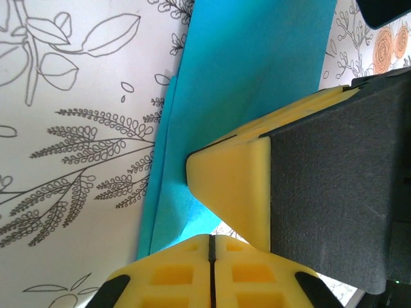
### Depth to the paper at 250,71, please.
11.1 cm

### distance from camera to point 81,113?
7.3 cm

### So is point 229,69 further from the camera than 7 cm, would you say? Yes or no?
yes

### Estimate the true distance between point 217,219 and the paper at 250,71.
6.9 cm

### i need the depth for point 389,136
6.2 cm

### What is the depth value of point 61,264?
7.8 cm

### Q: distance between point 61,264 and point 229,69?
9.2 cm

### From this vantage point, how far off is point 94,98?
7.4 cm

